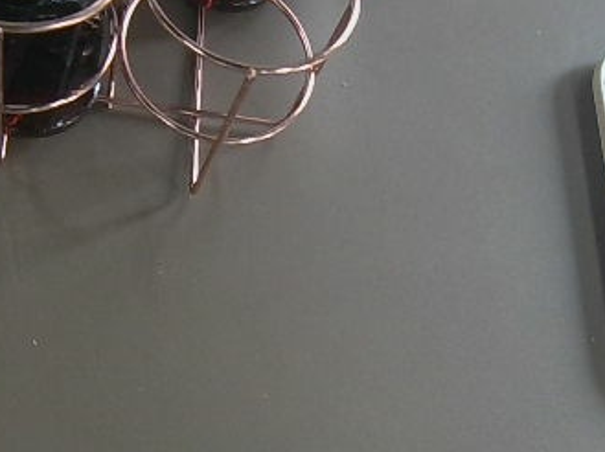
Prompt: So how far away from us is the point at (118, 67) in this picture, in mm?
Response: 425

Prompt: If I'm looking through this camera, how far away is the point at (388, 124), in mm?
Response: 467

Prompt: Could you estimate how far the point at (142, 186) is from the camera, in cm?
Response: 40.9

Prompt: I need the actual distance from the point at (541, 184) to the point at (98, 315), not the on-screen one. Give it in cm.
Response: 25.7

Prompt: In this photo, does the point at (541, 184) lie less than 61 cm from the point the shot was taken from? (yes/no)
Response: yes

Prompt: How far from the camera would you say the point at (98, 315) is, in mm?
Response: 380

